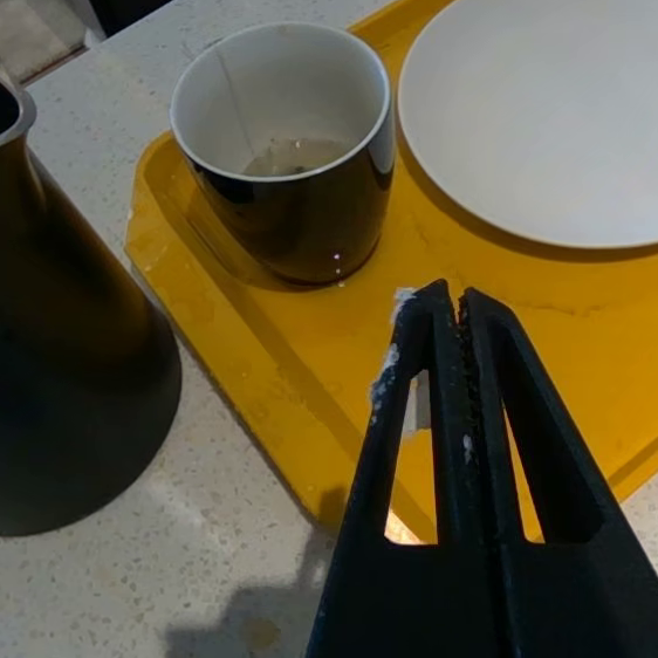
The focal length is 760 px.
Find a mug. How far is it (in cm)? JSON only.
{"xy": [282, 101], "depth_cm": 34.4}
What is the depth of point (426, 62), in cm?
42.2
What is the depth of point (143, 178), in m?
0.393
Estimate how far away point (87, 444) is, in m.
0.299
